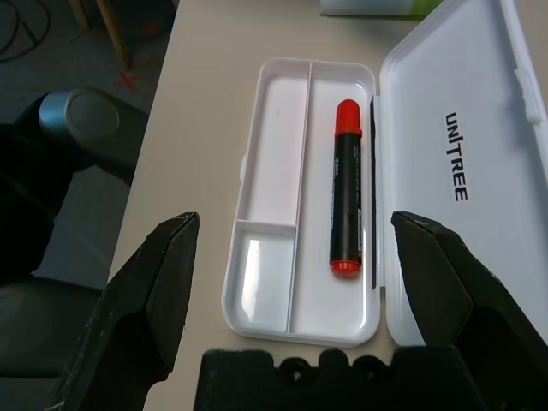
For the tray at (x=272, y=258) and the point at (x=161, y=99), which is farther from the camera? My answer is the point at (x=161, y=99).
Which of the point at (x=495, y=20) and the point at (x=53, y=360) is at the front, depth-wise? The point at (x=495, y=20) is the nearer one.
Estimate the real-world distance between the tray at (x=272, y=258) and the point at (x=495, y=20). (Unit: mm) Roughly 174mm in a straight line.
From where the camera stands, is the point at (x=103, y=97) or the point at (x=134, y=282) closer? The point at (x=134, y=282) is nearer the lens.
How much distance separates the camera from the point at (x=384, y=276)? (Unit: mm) Depth: 187mm.
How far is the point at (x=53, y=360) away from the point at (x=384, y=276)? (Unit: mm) Looks like 319mm.
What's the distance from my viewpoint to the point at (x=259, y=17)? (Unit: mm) Looks like 290mm.
